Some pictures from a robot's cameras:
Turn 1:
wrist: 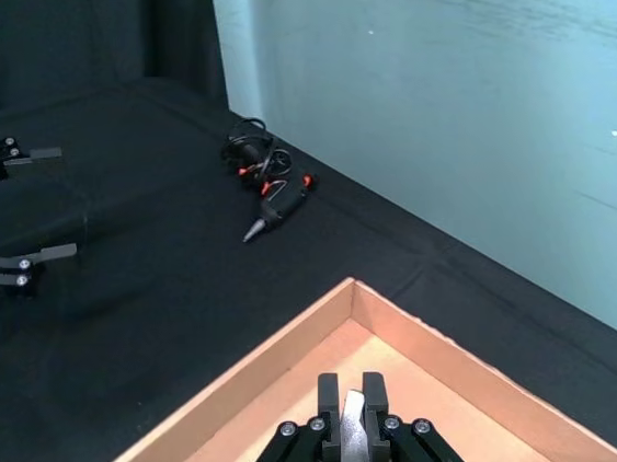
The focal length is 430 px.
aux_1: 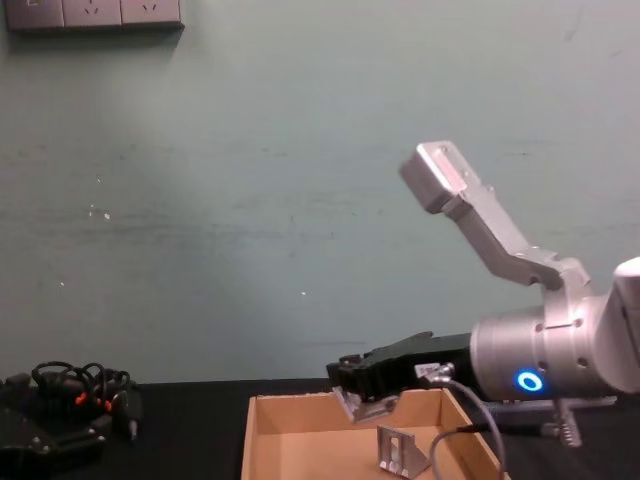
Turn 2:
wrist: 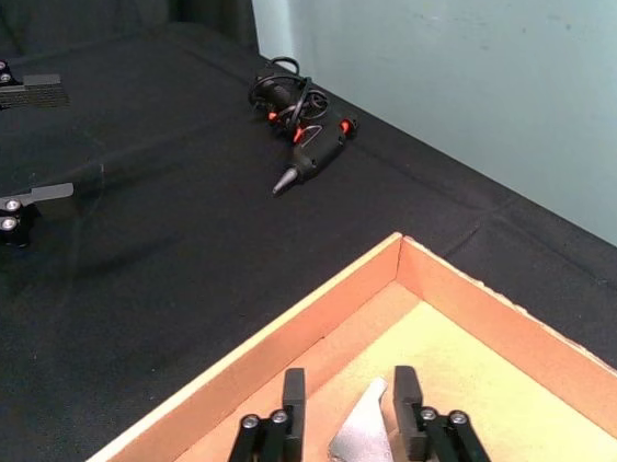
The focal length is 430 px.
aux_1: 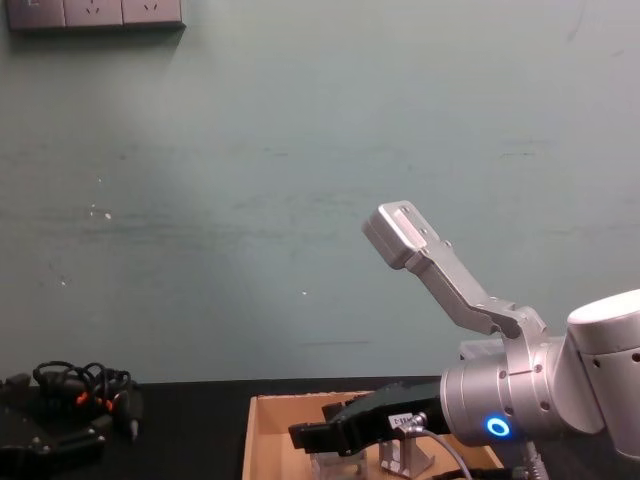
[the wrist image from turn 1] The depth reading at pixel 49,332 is 32.1 centimeters.
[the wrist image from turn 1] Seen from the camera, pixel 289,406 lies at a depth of 27.7 centimeters.
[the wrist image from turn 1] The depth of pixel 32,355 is 30.6 centimeters.
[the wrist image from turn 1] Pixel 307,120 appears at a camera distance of 94.6 centimeters.
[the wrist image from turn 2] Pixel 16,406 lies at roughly 23.2 centimeters from the camera.
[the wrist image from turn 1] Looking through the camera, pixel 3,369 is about 29.7 centimeters away.
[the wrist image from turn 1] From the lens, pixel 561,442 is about 24.3 centimeters away.
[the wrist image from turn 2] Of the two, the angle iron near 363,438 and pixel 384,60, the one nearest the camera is the angle iron near 363,438.
